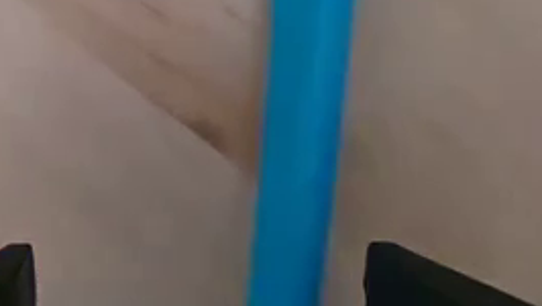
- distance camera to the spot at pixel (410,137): 5.1 inches
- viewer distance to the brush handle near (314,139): 4.7 inches
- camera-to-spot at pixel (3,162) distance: 4.6 inches
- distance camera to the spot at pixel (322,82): 4.7 inches
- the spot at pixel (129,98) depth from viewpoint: 4.7 inches
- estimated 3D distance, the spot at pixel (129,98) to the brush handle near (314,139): 1.4 inches
